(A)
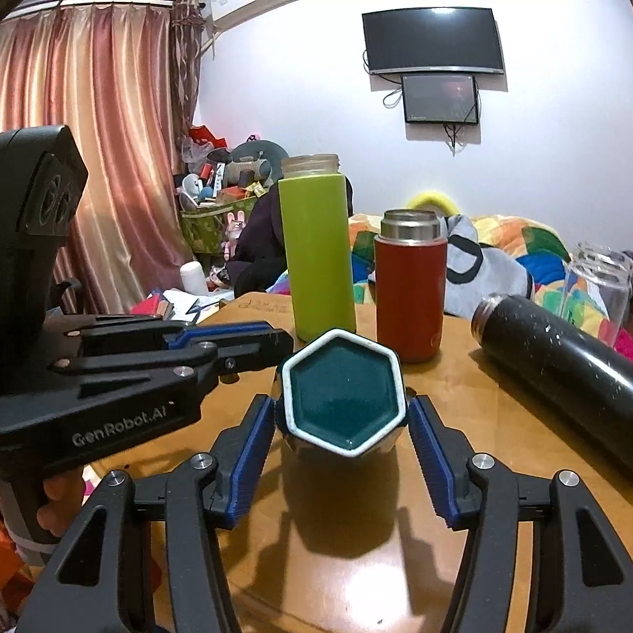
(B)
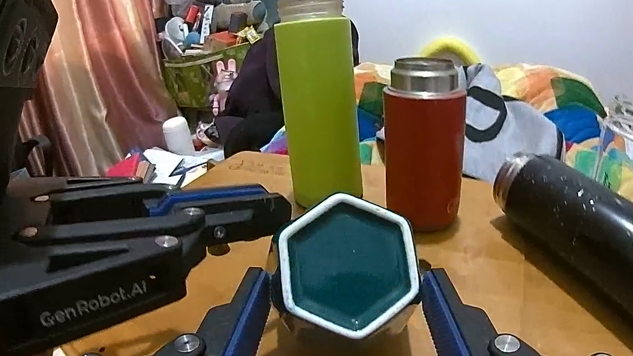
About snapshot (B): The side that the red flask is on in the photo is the right.
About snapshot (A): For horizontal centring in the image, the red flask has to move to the left.
